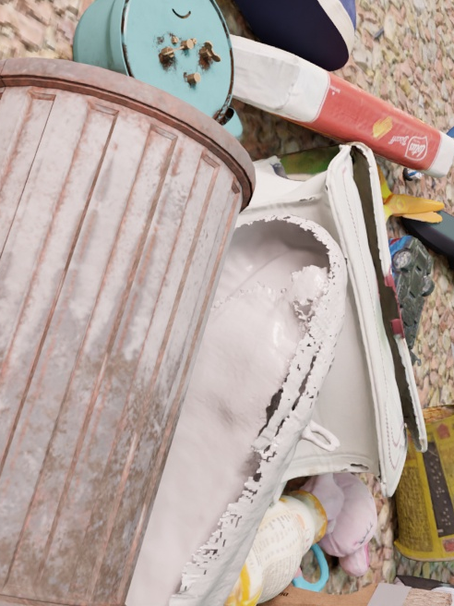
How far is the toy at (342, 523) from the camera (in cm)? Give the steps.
Edge pixels: (325, 473), (363, 575)
Real span ≈ 7.8 cm
Span in pixels = √((363 − 325)² + (575 − 473)²) = 109 px
Focal length ≈ 850 px
Depth = focal length × real span ÷ span in pixels = 850 × 7.8 ÷ 109 = 60.8 cm
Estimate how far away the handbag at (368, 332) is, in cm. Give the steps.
Edge pixels: (334, 154), (387, 497)
Real span ≈ 21.3 cm
Span in pixels = √((387 − 334)² + (497 − 154)²) = 347 px
Depth = focal length × real span ÷ span in pixels = 850 × 21.3 ÷ 347 = 52.2 cm
